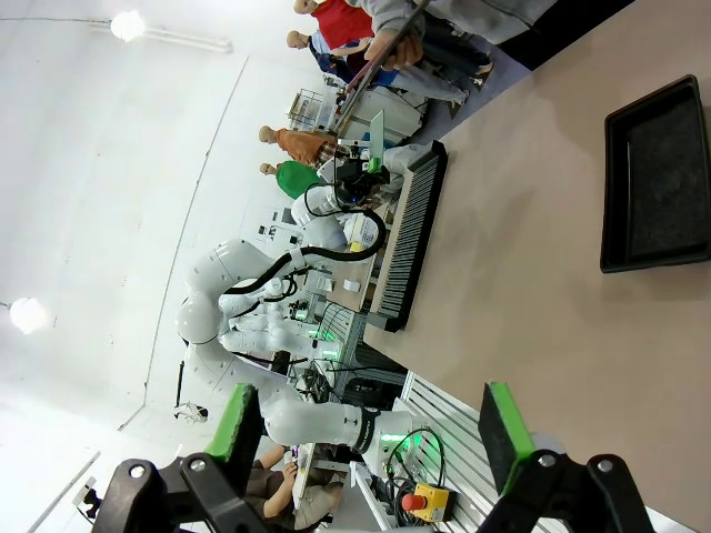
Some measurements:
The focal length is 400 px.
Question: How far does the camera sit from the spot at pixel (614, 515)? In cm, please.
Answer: About 6.7 centimeters from the camera.

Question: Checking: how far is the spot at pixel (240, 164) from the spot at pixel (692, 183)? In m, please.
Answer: It comes to 5.748 meters.

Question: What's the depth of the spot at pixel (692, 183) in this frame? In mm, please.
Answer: It's roughly 268 millimeters from the lens.

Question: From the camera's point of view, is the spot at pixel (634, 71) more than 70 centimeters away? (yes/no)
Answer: no

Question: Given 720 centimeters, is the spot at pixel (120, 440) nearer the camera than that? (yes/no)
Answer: yes

